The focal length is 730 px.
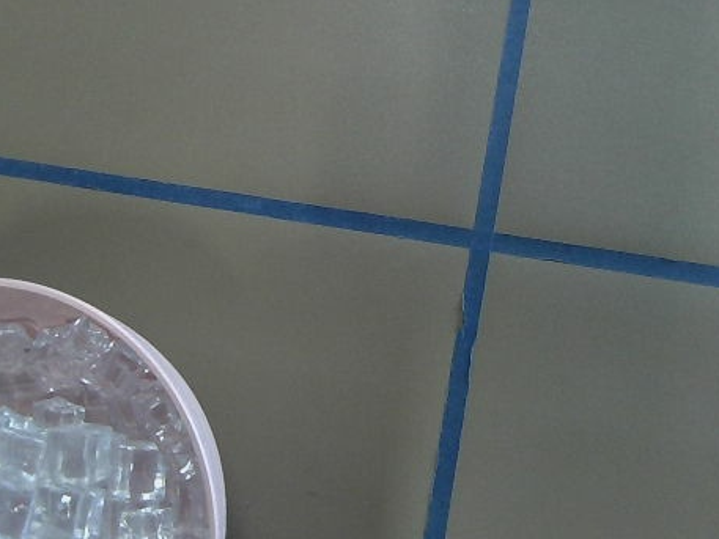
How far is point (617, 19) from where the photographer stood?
371 millimetres

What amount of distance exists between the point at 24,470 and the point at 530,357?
0.241m

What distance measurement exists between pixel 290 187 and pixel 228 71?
0.074m

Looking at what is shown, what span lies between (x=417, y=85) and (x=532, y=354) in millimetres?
150

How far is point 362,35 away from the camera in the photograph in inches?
15.16

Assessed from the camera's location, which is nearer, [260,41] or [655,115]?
[655,115]

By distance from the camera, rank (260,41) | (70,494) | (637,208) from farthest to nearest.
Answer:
(260,41)
(637,208)
(70,494)

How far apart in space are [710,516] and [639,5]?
25.2 centimetres

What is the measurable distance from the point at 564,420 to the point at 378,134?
171mm

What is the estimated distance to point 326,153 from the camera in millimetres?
382

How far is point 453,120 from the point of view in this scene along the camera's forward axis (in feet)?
1.235

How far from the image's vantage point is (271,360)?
377 mm

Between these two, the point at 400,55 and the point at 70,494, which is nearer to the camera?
the point at 70,494

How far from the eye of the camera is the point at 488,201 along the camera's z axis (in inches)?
14.63

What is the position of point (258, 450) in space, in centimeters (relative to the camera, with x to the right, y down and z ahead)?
(-5.1, 9.2, 37.4)

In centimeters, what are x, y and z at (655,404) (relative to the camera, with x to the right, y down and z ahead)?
(14.2, 6.5, 35.6)

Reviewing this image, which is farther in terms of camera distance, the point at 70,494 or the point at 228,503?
the point at 228,503

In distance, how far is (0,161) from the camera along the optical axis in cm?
40.2

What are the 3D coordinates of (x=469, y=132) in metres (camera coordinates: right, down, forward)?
(0.057, -0.071, 0.375)

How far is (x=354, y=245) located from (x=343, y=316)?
0.037 meters

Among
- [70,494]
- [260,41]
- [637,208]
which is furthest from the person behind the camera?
[260,41]

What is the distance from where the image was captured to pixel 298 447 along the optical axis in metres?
0.372

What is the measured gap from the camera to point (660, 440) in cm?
35.5
